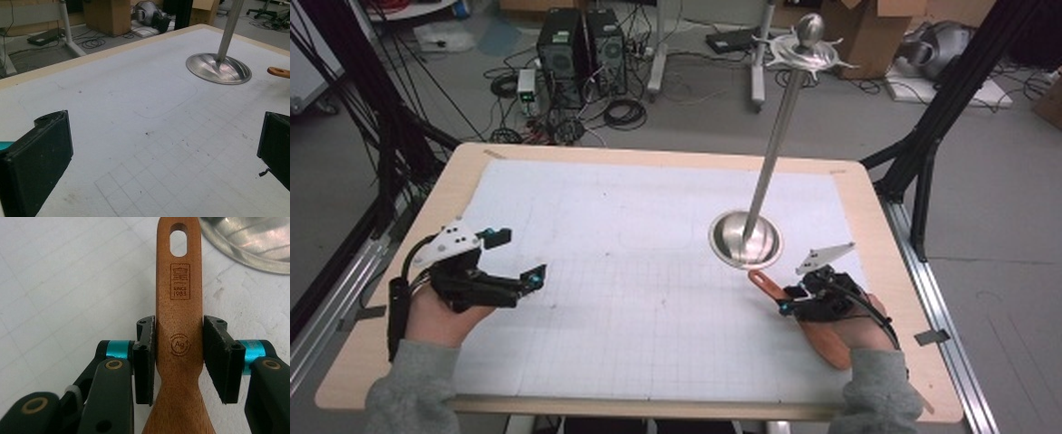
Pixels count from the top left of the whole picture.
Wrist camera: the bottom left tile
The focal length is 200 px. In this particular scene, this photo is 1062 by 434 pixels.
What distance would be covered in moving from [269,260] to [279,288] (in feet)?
0.07

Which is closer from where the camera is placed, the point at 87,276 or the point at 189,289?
the point at 189,289

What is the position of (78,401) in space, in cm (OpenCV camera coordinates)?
(-2.2, 2.5, 6.6)

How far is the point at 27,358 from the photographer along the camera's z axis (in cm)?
13.9

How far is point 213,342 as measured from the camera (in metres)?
0.08

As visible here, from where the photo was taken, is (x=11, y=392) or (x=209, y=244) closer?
(x=11, y=392)

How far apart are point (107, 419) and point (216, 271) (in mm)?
134

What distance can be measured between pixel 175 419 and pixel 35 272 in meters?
0.15

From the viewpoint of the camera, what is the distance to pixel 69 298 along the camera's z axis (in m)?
0.15

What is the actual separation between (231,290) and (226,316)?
21 mm

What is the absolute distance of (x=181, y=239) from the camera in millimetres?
156

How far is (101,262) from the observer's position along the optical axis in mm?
155

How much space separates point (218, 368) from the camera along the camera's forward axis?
7.7cm

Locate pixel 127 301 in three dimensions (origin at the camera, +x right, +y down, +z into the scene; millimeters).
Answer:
(-13, -17, 145)

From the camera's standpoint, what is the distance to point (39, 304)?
0.15 metres

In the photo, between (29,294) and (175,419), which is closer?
(175,419)

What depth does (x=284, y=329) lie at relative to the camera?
0.429 feet

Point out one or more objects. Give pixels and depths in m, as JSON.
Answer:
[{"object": "spatula", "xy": [178, 285], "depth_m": 0.086}]
